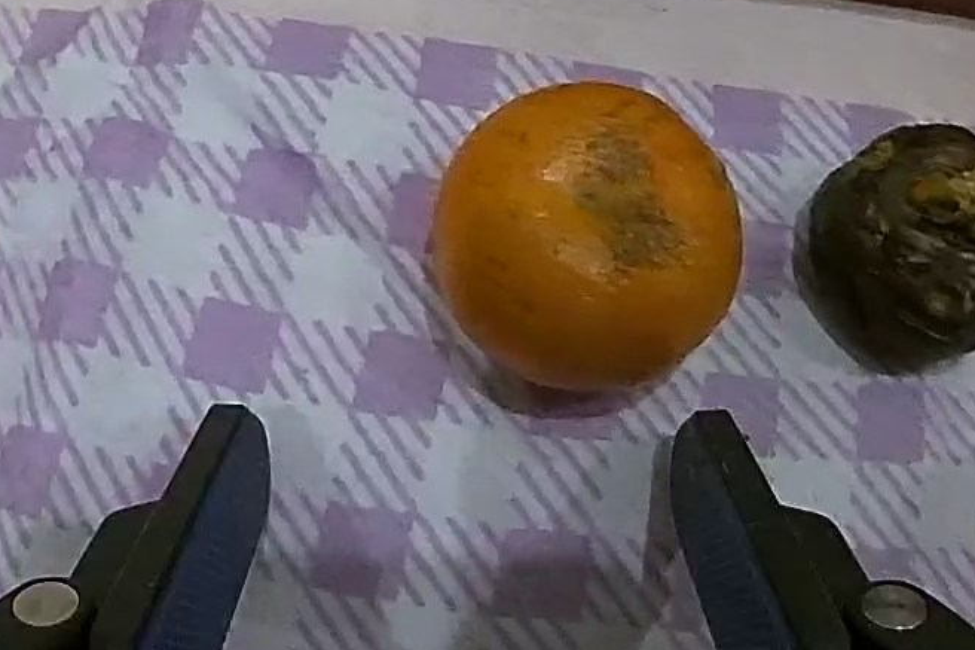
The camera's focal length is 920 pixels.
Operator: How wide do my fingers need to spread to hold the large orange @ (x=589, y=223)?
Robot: 4.0 cm or so.
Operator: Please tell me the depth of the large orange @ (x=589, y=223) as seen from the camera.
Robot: Maybe 11.0 cm.
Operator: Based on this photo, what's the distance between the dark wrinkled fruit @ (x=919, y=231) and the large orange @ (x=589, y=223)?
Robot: Estimated: 5.3 cm.
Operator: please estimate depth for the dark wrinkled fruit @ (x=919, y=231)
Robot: The dark wrinkled fruit @ (x=919, y=231) sits about 12.3 cm away.
